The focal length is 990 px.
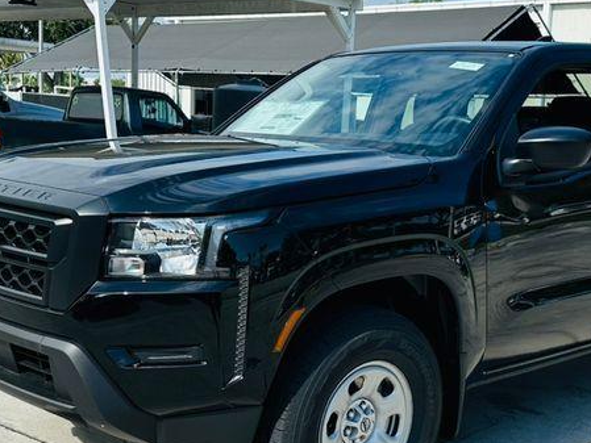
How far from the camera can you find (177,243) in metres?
3.25

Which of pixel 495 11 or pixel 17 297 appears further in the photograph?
pixel 495 11

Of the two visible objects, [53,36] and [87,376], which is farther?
[53,36]

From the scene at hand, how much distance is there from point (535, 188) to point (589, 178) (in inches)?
17.8

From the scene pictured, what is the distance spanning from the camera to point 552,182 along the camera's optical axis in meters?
4.32

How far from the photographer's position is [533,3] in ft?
82.7

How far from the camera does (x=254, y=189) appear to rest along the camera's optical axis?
11.0 feet

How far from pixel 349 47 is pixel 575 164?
1195 cm

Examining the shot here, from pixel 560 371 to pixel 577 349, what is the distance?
56.1 inches

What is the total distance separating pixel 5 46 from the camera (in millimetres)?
35620

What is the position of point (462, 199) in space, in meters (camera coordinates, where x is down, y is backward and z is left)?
(-0.09, -3.92, -0.66)

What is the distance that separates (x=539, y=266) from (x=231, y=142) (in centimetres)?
146

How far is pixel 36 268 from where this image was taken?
345cm

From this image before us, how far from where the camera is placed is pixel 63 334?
10.8ft

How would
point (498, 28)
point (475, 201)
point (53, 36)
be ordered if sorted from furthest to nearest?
point (53, 36)
point (498, 28)
point (475, 201)

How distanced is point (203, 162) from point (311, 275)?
2.17 feet

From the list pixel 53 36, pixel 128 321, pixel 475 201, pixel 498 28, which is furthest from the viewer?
pixel 53 36

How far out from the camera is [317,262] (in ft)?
11.1

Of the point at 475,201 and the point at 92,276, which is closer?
the point at 92,276

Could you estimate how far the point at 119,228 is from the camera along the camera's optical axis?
129 inches

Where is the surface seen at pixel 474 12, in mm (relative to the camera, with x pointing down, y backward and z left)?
(-5324, -25450, -4569)

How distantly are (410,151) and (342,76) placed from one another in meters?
1.06

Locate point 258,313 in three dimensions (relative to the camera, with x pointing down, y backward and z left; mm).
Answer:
(302, -3248, 120)
